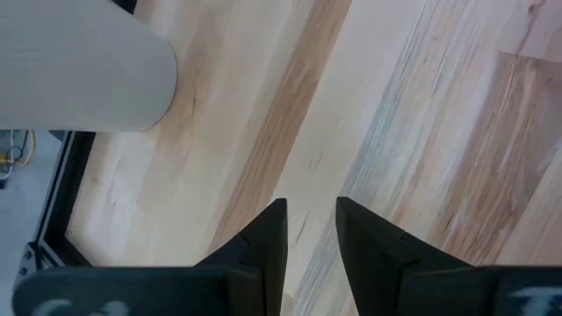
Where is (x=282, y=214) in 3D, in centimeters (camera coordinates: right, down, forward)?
(0.0, 1.7, 8.8)

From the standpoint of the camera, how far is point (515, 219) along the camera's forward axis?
0.141m

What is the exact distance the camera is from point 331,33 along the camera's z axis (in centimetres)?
19.1

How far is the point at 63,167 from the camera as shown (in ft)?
0.982

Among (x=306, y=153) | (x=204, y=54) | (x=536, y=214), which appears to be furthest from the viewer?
(x=204, y=54)

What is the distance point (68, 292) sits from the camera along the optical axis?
36mm

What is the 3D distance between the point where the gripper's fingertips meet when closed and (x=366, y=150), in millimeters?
83

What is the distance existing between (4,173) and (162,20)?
2630 millimetres

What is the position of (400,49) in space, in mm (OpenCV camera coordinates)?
(71, -68, 171)

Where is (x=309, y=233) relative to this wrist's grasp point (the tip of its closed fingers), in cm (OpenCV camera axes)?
(0.7, 2.9, 8.1)

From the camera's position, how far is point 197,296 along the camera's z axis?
0.036 metres

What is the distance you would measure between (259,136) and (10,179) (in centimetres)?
266.0

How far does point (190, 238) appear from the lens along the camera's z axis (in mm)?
239

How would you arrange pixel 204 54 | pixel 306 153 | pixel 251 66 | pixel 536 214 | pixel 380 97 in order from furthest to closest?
pixel 204 54 → pixel 251 66 → pixel 306 153 → pixel 380 97 → pixel 536 214

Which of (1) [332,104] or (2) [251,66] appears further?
(2) [251,66]

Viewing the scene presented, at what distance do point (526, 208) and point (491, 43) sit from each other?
3.44 inches

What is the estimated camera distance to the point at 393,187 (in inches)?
6.62

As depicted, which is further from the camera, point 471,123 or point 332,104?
point 332,104

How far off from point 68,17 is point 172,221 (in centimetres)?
16.4

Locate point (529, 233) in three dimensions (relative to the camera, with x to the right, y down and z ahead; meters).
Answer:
(0.121, 0.035, 0.138)

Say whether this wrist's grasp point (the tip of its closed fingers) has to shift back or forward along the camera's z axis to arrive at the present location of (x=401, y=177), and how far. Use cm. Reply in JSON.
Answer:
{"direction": "forward", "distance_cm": 5.7}

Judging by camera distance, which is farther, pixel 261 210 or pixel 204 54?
pixel 204 54

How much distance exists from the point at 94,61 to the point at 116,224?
168 millimetres

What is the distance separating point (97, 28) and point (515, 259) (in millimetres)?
281

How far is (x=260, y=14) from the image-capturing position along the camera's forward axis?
21.9 centimetres

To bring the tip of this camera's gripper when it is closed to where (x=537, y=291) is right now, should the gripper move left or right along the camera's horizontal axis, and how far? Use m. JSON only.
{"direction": "right", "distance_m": 0.022}

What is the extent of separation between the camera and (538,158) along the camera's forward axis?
13.9cm
